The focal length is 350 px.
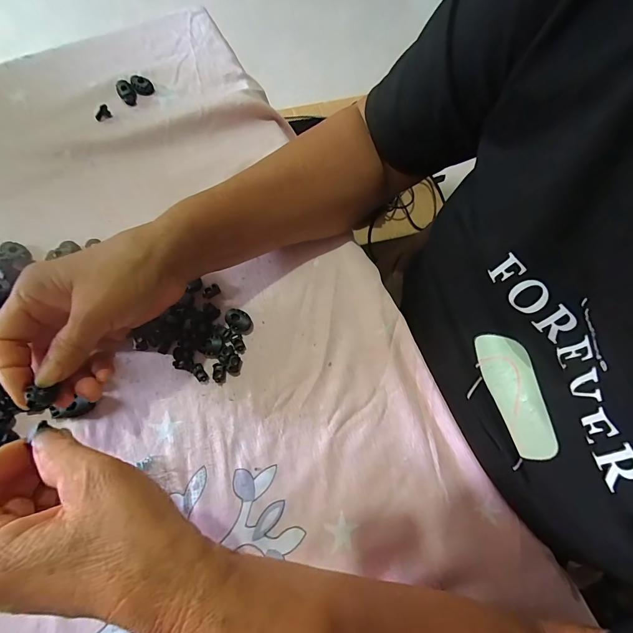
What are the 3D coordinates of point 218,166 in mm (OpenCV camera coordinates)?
(-103, -158, 370)

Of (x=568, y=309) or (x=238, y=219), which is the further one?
(x=238, y=219)

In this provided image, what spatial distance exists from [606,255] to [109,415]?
0.341 metres

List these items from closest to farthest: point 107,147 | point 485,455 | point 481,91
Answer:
point 481,91
point 485,455
point 107,147

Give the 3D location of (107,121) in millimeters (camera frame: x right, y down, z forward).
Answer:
(-221, -206, 371)

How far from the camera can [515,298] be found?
201 mm

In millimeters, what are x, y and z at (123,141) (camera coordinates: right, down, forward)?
(-197, -178, 358)

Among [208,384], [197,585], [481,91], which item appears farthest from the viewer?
[208,384]

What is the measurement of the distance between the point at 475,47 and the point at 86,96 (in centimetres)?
38.8

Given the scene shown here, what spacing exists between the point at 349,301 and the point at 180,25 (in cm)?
39.8

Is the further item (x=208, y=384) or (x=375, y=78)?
(x=375, y=78)

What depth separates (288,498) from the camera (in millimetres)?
266

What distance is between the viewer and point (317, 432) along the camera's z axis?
28.3 cm

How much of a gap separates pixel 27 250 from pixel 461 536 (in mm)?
437

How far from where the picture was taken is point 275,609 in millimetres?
166

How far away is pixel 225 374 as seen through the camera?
294mm

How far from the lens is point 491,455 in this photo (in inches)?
9.94

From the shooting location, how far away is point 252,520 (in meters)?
0.261

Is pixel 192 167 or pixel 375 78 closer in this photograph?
pixel 192 167

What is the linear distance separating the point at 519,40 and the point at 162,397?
0.331 m

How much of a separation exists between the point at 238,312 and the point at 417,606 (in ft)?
0.772

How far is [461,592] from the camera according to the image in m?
0.250

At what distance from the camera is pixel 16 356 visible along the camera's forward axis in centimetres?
22.2
